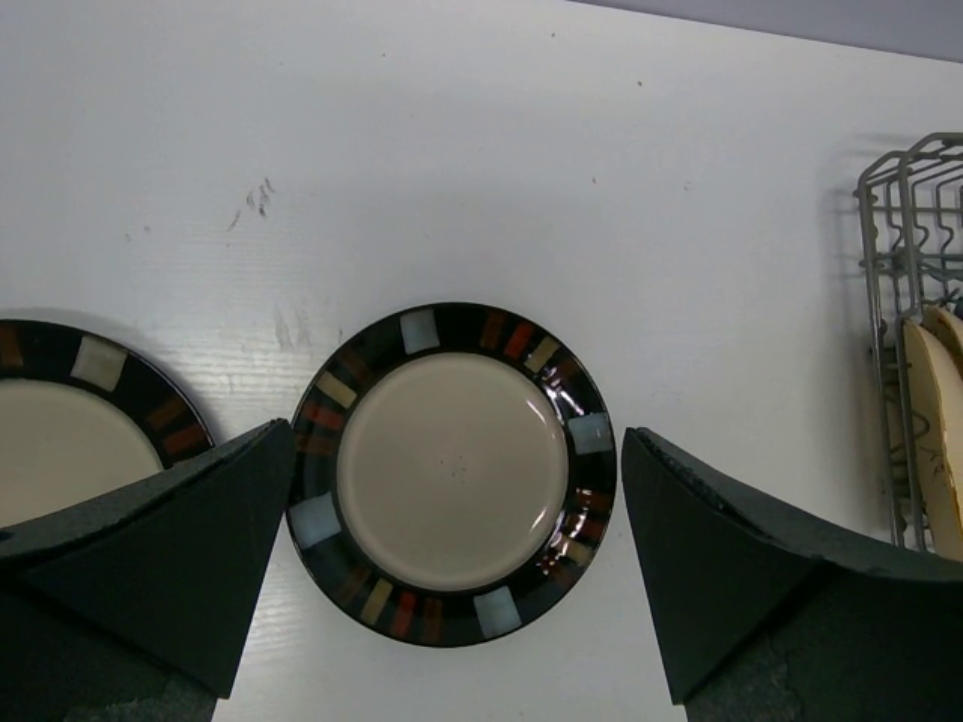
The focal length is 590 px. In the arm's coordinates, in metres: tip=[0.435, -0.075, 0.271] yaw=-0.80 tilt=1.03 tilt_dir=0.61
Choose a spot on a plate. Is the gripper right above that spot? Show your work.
Plate: pixel (453, 492)
Spot straight below the gripper: (374, 437)
Error right in the picture ≈ 0.054 m
Error up in the picture ≈ -0.036 m
Picture right, in the arm's axes = (cos(yaw), sin(yaw)) = (cos(-0.80), sin(-0.80)) = (0.697, -0.717)
Picture up, in the arm's axes = (-sin(yaw), cos(yaw)) = (0.717, 0.697)
Move = error right * picture right + error up * picture up = 0.054 * (0.697, -0.717) + (-0.036) * (0.717, 0.697) = (0.012, -0.064) m
New position = tip + move = (0.435, -0.075) + (0.012, -0.064) = (0.447, -0.139) m
Distance to move = sqrt(0.012^2 + (-0.064)^2) = 0.065 m
Lined up (within 0.02 m)? 0.065 >= 0.02, so no
